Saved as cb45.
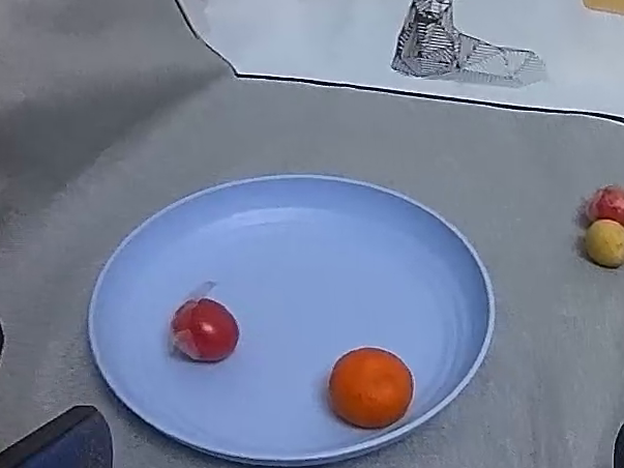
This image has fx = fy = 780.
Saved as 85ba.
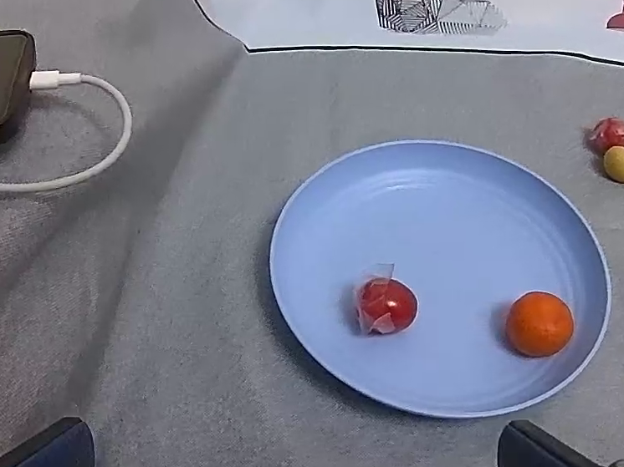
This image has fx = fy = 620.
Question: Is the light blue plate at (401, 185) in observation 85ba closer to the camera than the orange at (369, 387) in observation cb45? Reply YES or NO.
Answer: NO

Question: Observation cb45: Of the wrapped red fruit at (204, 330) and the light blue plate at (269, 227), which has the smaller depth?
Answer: wrapped red fruit

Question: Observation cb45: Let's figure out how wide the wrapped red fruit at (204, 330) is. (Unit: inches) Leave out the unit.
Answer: 1.3

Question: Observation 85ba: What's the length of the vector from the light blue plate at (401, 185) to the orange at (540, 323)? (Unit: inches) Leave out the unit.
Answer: 5.3

